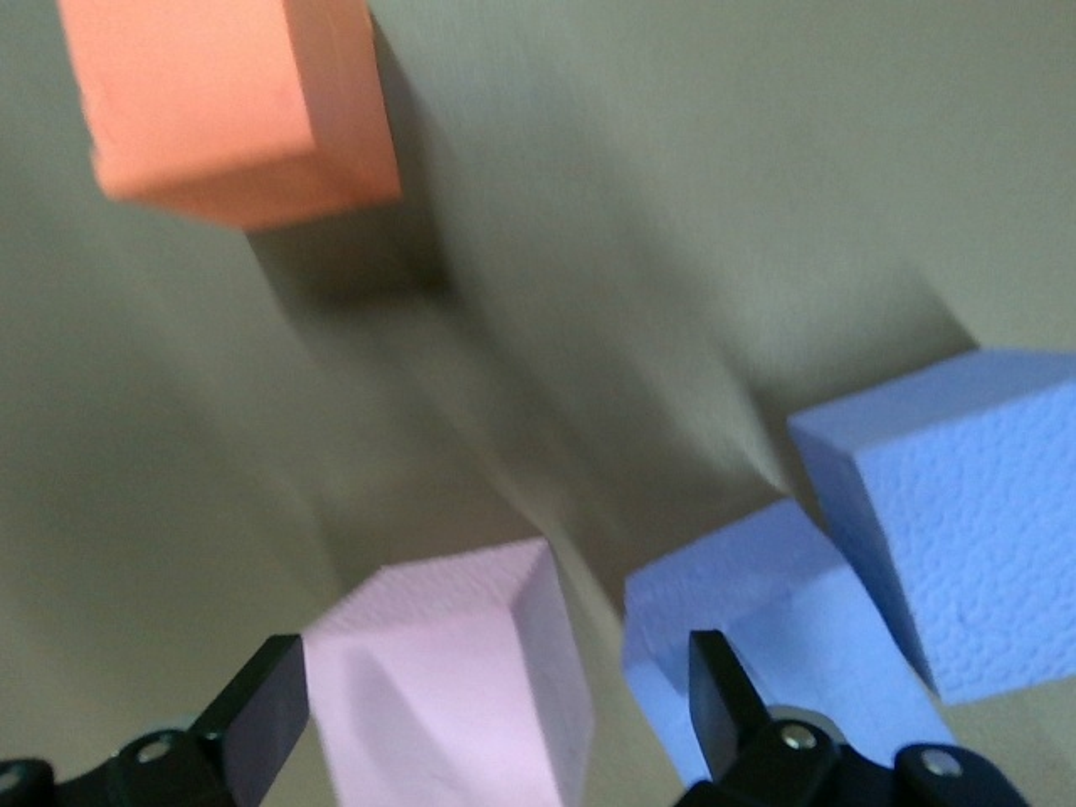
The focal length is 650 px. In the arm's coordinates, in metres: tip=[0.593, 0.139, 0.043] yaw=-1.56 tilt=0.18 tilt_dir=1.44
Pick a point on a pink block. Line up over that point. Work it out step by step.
Pink block: pixel (449, 698)
Spot straight below the gripper: (499, 642)
Error right in the picture ≈ -0.011 m
Error up in the picture ≈ -0.012 m
Picture right, in the arm's axes = (cos(yaw), sin(yaw)) = (cos(-1.56), sin(-1.56)) = (0.011, -1.000)
Picture up, in the arm's axes = (-sin(yaw), cos(yaw)) = (1.000, 0.011)
Move = error right * picture right + error up * picture up = -0.011 * (0.011, -1.000) + (-0.012) * (1.000, 0.011) = (-0.012, 0.011) m
New position = tip + move = (0.593, 0.139) + (-0.012, 0.011) = (0.581, 0.150) m
Distance to move = sqrt((-0.012)^2 + 0.011^2) = 0.016 m
Lined up before moving (within 0.02 m)? 0.016 < 0.02, so yes
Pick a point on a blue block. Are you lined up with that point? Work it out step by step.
Blue block: pixel (944, 469)
Spot straight below the gripper: (499, 642)
Error right in the picture ≈ 0.098 m
Error up in the picture ≈ 0.048 m
Picture right, in the arm's axes = (cos(yaw), sin(yaw)) = (cos(-1.56), sin(-1.56)) = (0.011, -1.000)
Picture up, in the arm's axes = (-sin(yaw), cos(yaw)) = (1.000, 0.011)
Move = error right * picture right + error up * picture up = 0.098 * (0.011, -1.000) + 0.048 * (1.000, 0.011) = (0.049, -0.097) m
New position = tip + move = (0.593, 0.139) + (0.049, -0.097) = (0.642, 0.042) m
Distance to move = sqrt(0.049^2 + (-0.097)^2) = 0.109 m
Lined up (within 0.02 m)? 0.109 >= 0.02, so no
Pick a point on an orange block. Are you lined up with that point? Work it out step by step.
Orange block: pixel (232, 110)
Spot straight below the gripper: (499, 642)
Error right in the picture ≈ -0.064 m
Error up in the picture ≈ 0.133 m
Picture right, in the arm's axes = (cos(yaw), sin(yaw)) = (cos(-1.56), sin(-1.56)) = (0.011, -1.000)
Picture up, in the arm's axes = (-sin(yaw), cos(yaw)) = (1.000, 0.011)
Move = error right * picture right + error up * picture up = -0.064 * (0.011, -1.000) + 0.133 * (1.000, 0.011) = (0.132, 0.065) m
New position = tip + move = (0.593, 0.139) + (0.132, 0.065) = (0.725, 0.204) m
Distance to move = sqrt(0.132^2 + 0.065^2) = 0.147 m
Lined up (within 0.02 m)? 0.147 >= 0.02, so no
